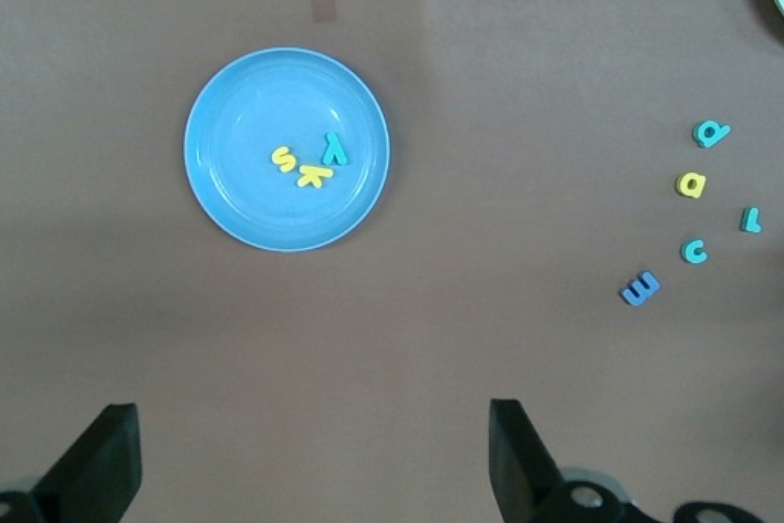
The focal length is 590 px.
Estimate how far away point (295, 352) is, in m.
0.626
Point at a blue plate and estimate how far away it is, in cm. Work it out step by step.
Position in the image: (283, 97)
Opposite edges: (214, 77), (358, 221)
Apparent size = sqrt((358 - 214)**2 + (221 - 77)**2) = 204 px
Real size ~ 19.6 cm
Depth = focal length * real size / apparent size = 590 * 19.6 / 204 = 56.7 cm
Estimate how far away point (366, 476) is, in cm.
64.8
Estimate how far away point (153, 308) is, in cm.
61.5
